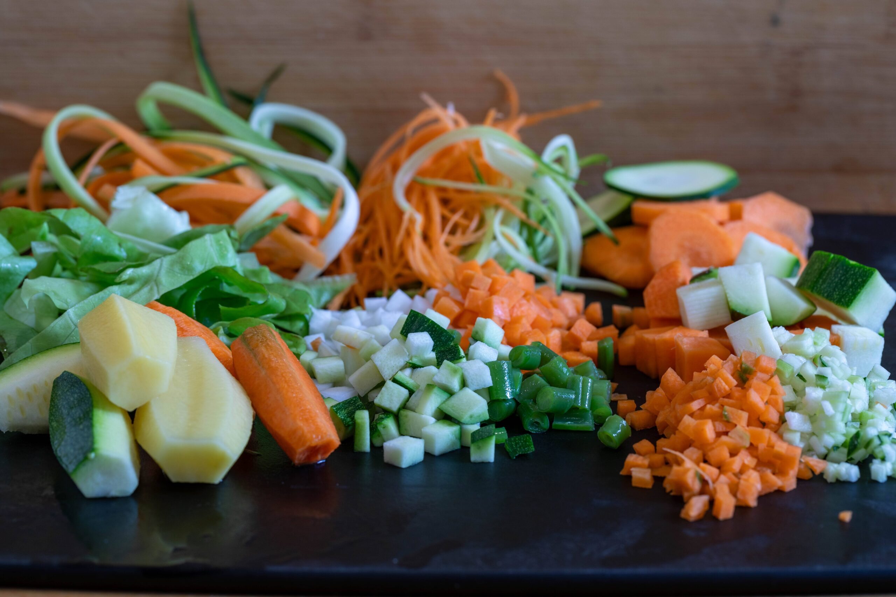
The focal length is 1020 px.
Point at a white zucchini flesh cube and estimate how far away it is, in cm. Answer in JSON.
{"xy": [767, 256], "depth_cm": 41.5}
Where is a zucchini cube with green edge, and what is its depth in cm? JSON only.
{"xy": [92, 439], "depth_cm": 28.5}
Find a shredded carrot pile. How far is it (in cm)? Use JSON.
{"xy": [440, 208], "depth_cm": 46.2}
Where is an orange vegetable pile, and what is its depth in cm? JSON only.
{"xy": [717, 438], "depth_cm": 30.5}
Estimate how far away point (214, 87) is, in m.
0.53
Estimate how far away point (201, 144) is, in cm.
48.5
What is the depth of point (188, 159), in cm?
48.3
